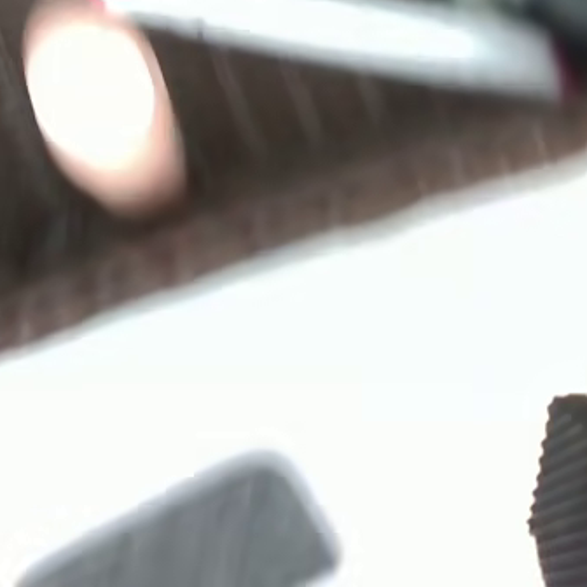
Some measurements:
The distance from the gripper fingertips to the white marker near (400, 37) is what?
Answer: 21.0 cm
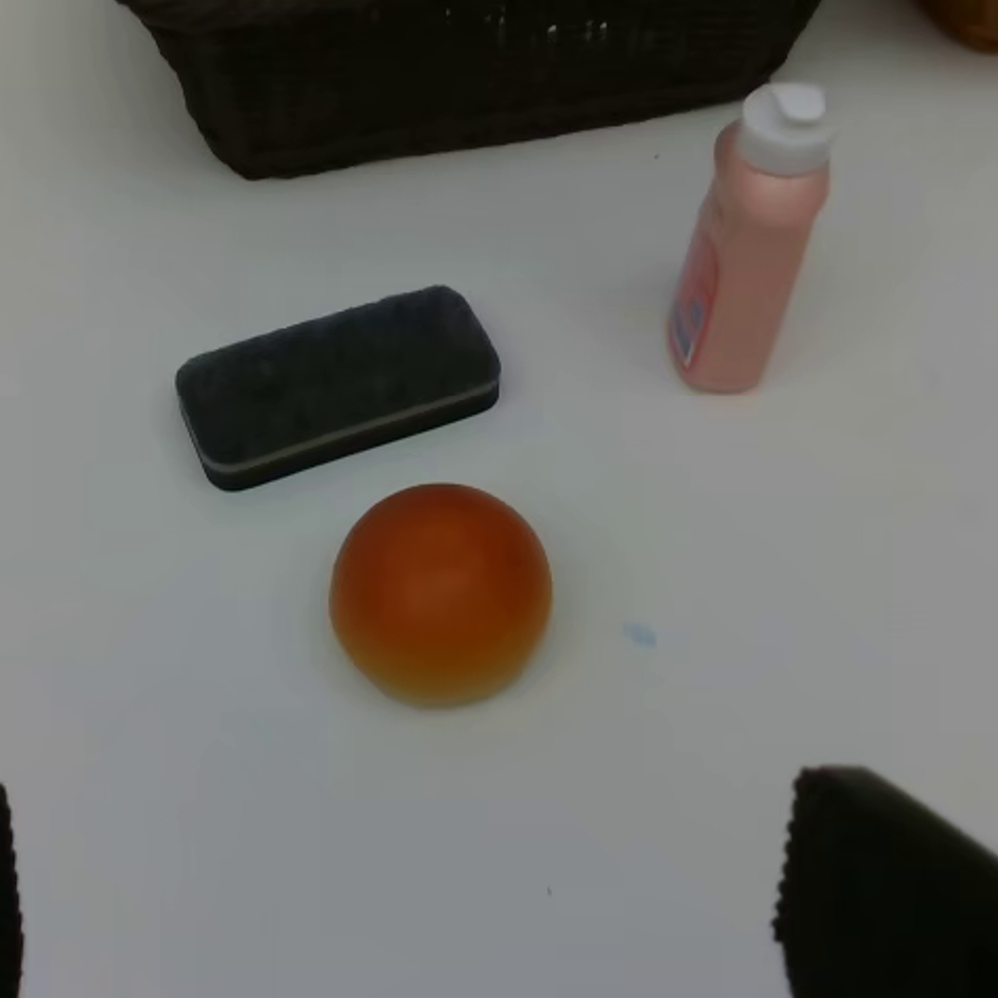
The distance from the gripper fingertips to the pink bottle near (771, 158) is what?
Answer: 31.3 cm
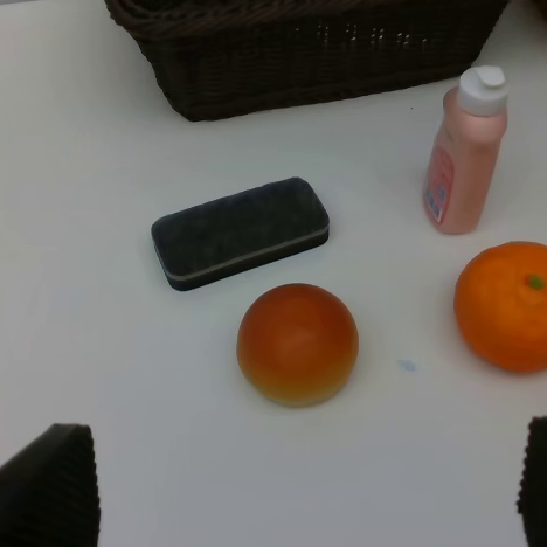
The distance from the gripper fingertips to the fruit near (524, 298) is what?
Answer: 25.5 cm
